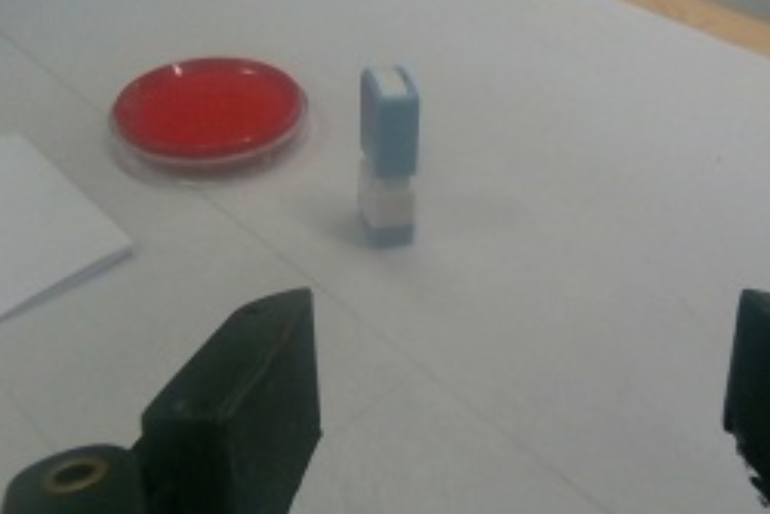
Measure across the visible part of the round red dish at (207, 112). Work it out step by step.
Actual size ≈ 7.6 cm
Opposite edges: (112, 113), (303, 113)
Apparent size = 303 - 112 = 191 px
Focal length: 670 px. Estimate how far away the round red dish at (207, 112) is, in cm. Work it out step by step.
Distance from the camera = focal length * actual size / apparent size = 670 * 7.6 / 191 = 26.7 cm
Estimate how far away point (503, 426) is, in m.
0.20
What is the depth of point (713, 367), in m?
0.22
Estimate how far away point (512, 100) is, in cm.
32.6
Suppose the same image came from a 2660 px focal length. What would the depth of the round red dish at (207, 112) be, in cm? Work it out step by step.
Distance from the camera = focal length * actual size / apparent size = 2660 * 7.6 / 191 = 105.8 cm
